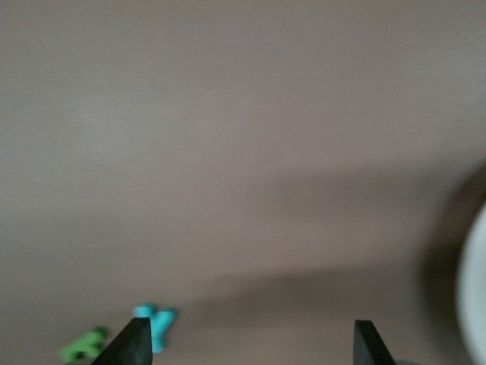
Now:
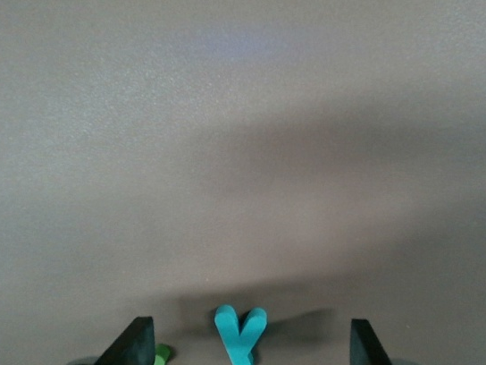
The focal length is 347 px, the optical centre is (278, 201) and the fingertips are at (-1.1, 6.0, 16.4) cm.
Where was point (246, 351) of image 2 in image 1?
[158, 336]
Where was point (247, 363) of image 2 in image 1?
[159, 345]
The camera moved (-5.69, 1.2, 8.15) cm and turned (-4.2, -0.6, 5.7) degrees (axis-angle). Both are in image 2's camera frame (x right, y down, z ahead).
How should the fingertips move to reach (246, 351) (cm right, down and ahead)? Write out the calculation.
Match in image 1: (158, 336)
Lens distortion: small
Corrected for the turn = (158, 336) rotated by (4.2, 0.6, -5.7) degrees = (177, 318)
Disparity in x = 177 − 246 = -69 px
Pixels from centre = 177 − 278 = -101 px
Depth = (focal length × move right − pixels from centre × move ahead) ÷ disparity = (347 × (-5.69) − (-101) × 8.15) ÷ (-69) = (-1974.43 − (-823.15)) ÷ (-69) = -1151.28 ÷ (-69) = 16.7 cm
Right of the camera = (x − centre x) × depth ÷ focal length = (246 − 278) × 16.7 ÷ 347 = -1.5 cm
Down from the camera = (y − centre y) × depth ÷ focal length = (351 − 201) × 16.7 ÷ 347 = 7.2 cm
Offset = (right, down, depth) − fingertips = (-1.5, 7.2, 16.7) − (-1.1, 6.0, 16.4) = (-0.4, 1.2, 0.3) cm
Between the fingers? maybe
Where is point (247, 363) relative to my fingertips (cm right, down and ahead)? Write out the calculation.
Match in image 1: (159, 345)
Lens distortion: small
Corrected for the turn = (159, 345) rotated by (4.2, 0.6, -5.7) degrees = (179, 326)
Disparity in x = 179 − 247 = -68 px
Pixels from centre = 179 − 278 = -99 px
Depth = (focal length × move right − pixels from centre × move ahead) ÷ disparity = (347 × (-5.69) − (-99) × 8.15) ÷ (-68) = (-1974.43 − (-806.85)) ÷ (-68) = -1167.58 ÷ (-68) = 17.2 cm
Right of the camera = (x − centre x) × depth ÷ focal length = (247 − 278) × 17.2 ÷ 347 = -1.5 cm
Down from the camera = (y − centre y) × depth ÷ focal length = (363 − 201) × 17.2 ÷ 347 = 8.0 cm
Offset = (right, down, depth) − fingertips = (-1.5, 8.0, 17.2) − (-1.1, 6.0, 16.4) = (-0.4, 2.0, 0.8) cm
Between the fingers? no
